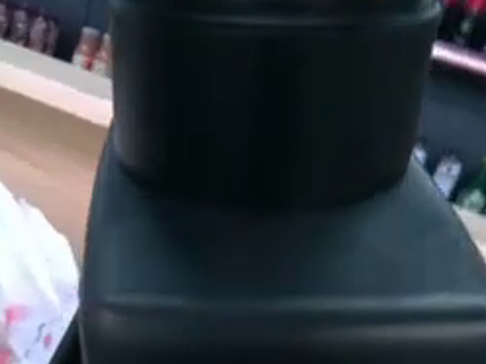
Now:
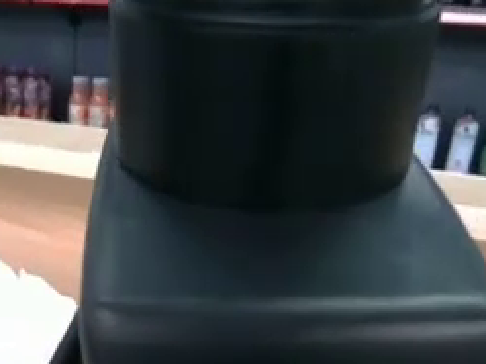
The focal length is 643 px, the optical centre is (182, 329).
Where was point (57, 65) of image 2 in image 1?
[70, 9]
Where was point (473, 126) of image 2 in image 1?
[456, 167]
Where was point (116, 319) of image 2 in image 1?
on the gripper
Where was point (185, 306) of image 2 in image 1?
on the gripper
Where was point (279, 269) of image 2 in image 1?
on the gripper
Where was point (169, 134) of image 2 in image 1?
on the gripper
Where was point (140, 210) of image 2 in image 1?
on the gripper
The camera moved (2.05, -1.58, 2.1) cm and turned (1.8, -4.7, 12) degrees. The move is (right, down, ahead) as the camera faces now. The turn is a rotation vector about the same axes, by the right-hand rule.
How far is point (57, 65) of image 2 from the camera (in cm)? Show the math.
Same point in image 1: (70, 9)
Lens distortion: small
Without the rotation = (70, 9) rotated by (-1.8, 4.7, -12) degrees = (65, 62)
Shift in x = 65 - 57 = 8 px, too small to triangulate
Estimated depth ≈ 211.4 cm
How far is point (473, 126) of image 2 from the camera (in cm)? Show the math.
Same point in image 1: (456, 167)
Lens distortion: small
Without the rotation = (456, 167) rotated by (-1.8, 4.7, -12) degrees = (478, 122)
Shift in x = 478 - 473 = 5 px, too small to triangulate
Estimated depth ≈ 169.0 cm
